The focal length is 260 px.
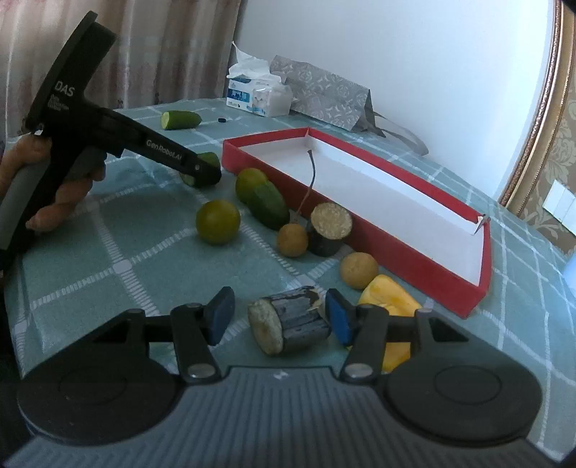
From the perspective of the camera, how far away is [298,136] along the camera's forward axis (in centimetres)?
41.4

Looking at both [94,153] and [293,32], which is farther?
[293,32]

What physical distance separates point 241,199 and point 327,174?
15.4cm

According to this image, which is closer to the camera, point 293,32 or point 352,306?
point 352,306

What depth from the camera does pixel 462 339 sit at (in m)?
0.062

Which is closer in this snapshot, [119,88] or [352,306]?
[352,306]

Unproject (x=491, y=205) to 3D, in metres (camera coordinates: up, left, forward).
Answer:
(0.052, -0.481, 0.469)

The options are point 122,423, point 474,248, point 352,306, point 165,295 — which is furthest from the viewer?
point 474,248

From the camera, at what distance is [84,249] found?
170 mm

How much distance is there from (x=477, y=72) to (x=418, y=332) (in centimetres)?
86.7

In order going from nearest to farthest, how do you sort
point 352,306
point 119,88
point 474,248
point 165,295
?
point 352,306
point 165,295
point 474,248
point 119,88

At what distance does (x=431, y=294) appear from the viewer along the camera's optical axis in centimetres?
20.2

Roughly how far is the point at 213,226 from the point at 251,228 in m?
0.048

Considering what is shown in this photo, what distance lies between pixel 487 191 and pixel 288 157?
680 mm

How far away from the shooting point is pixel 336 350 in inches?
6.03

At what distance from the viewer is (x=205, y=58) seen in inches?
39.53

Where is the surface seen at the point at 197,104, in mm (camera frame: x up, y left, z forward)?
(293, 195, 568)

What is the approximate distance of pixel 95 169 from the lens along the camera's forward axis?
18.1 centimetres

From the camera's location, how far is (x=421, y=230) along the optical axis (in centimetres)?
29.2

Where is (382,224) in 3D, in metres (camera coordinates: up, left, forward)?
(0.005, -0.115, 0.286)

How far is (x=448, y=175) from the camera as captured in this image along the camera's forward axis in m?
0.530

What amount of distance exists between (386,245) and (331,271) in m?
0.051

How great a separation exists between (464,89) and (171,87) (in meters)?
1.142
